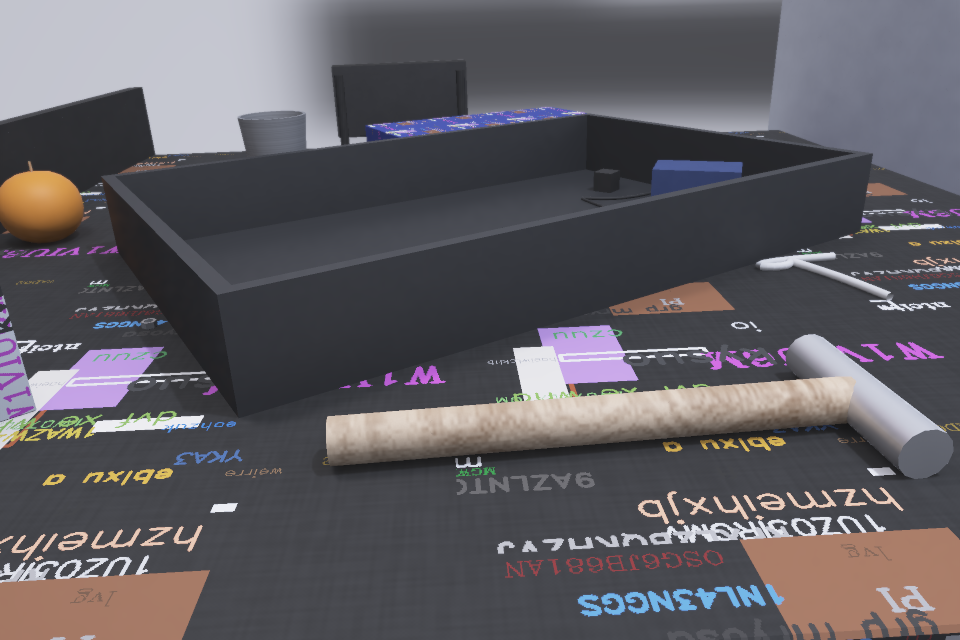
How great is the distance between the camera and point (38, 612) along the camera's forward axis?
293mm

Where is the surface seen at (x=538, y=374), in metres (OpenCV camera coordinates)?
(0.036, 0.034, 0.467)

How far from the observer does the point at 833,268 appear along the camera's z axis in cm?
63.1

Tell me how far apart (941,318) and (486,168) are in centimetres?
54.7

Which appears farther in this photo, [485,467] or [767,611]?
[485,467]

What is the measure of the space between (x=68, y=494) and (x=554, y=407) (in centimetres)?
24.0

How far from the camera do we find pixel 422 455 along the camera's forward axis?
37.4 centimetres

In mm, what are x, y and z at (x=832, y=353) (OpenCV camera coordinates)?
(197, 19, 422)

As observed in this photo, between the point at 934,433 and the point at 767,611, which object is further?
the point at 934,433

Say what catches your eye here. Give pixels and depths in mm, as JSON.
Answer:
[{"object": "cube", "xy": [606, 180], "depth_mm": 889}]

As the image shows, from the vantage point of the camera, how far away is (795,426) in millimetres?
393

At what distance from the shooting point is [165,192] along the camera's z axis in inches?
29.03

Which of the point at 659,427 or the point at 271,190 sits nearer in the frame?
the point at 659,427

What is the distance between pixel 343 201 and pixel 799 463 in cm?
60.0

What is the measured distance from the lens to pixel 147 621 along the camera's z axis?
28.7cm

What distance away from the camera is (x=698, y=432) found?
1.264ft

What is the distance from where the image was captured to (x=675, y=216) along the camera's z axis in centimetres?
57.6

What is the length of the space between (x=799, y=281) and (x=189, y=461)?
471 mm
